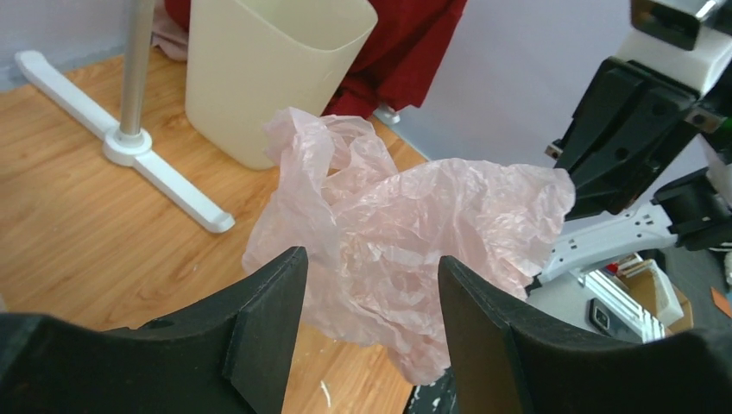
Can you tell which is nearer the fingertips, the pink bag at (377, 219) or the beige bin at (273, 47)? Answer: the pink bag
